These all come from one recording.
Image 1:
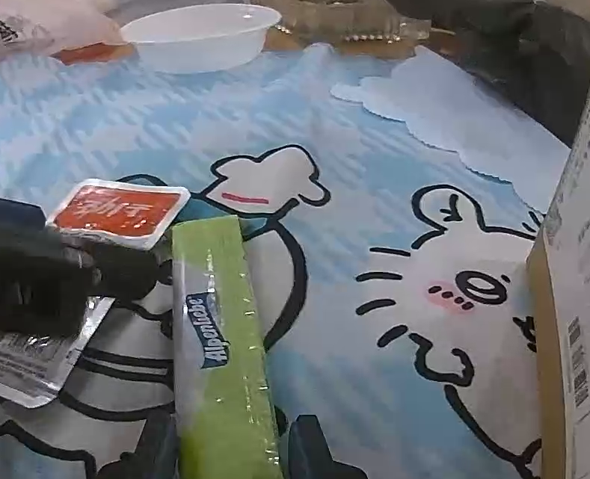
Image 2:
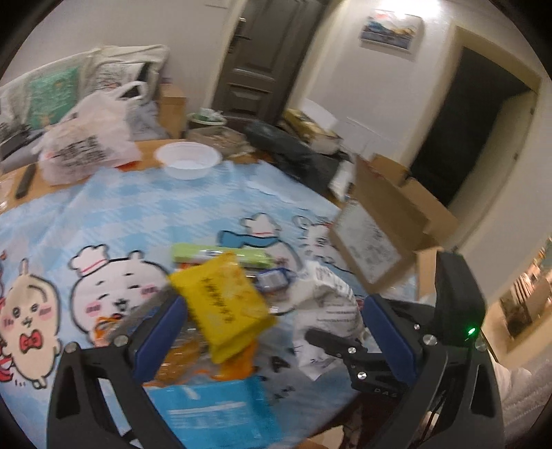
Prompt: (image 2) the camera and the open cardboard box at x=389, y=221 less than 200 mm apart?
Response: No

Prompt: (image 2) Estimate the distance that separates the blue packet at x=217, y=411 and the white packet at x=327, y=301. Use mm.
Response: Around 134 mm.

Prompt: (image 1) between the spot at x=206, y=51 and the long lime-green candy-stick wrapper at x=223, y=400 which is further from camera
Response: The spot at x=206, y=51 is farther.

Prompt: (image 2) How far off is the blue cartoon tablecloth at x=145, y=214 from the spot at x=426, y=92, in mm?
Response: roughly 1807 mm

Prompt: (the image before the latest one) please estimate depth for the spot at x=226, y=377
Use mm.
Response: Roughly 128 mm.

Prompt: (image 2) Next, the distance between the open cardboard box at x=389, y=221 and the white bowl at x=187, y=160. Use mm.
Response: Roughly 427 mm.

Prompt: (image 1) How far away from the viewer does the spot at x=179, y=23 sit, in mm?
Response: I'd estimate 412 mm.

